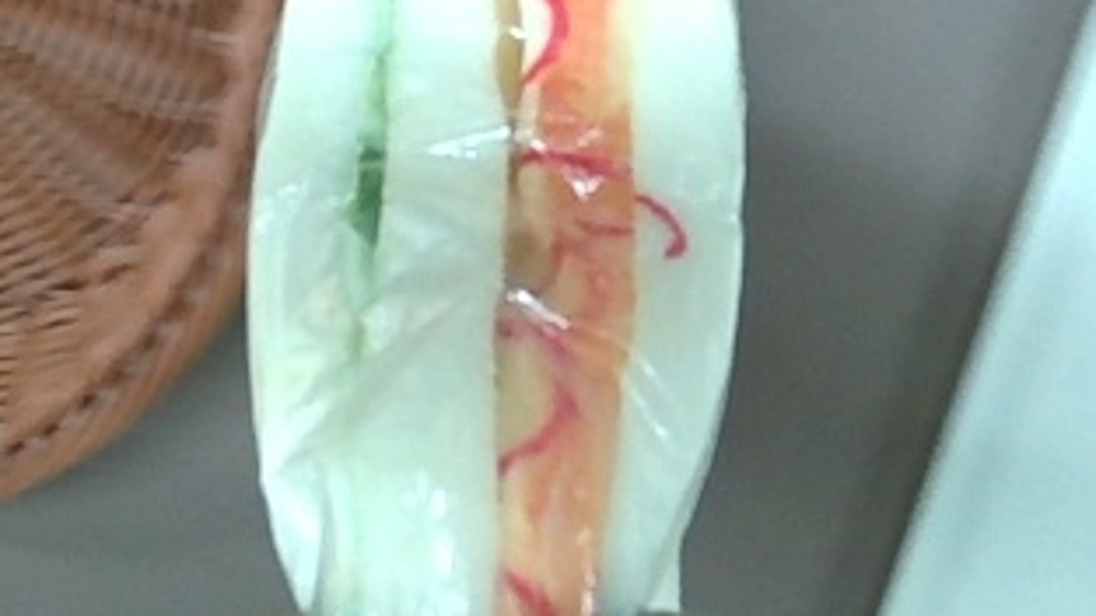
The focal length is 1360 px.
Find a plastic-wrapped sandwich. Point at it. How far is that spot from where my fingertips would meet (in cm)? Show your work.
Where the fingertips would meet: at (486, 551), depth ≈ 16.3 cm
Plastic-wrapped sandwich: at (495, 201), depth ≈ 11.9 cm
Ahead = object depth − fingertip depth = 11.9 − 16.3 = -4.4 cm
Right of the fingertips ≈ 0.4 cm
Down from the fingertips ≈ -4.5 cm
Straight-line distance = √(ahead² + right² + down²) = √((-4.4)² + 0.4² + (-4.5)²) = 6.3 cm
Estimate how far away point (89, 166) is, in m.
0.36
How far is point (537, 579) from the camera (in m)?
0.11
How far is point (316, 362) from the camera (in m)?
0.12
